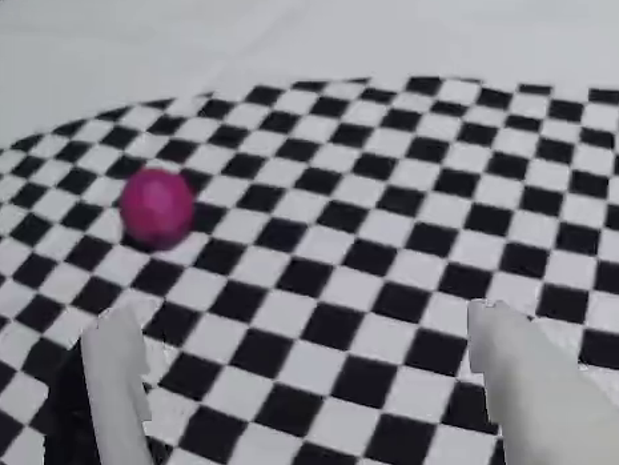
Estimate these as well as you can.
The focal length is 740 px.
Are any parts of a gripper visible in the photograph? Yes, parts of a gripper are visible.
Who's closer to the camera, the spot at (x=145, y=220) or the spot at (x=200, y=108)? The spot at (x=145, y=220).
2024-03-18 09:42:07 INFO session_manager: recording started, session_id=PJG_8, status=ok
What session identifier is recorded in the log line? PJG_8
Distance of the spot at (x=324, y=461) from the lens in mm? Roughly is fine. About 229 mm.
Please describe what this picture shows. The picture shows a round magenta object resting on a black-and-white checkered surface, with two pale gripper fingers visible at the lower edges and a plain whitish area in the background.
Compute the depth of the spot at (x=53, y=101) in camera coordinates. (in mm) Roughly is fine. About 428 mm.
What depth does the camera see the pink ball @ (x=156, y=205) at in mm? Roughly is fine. About 298 mm.
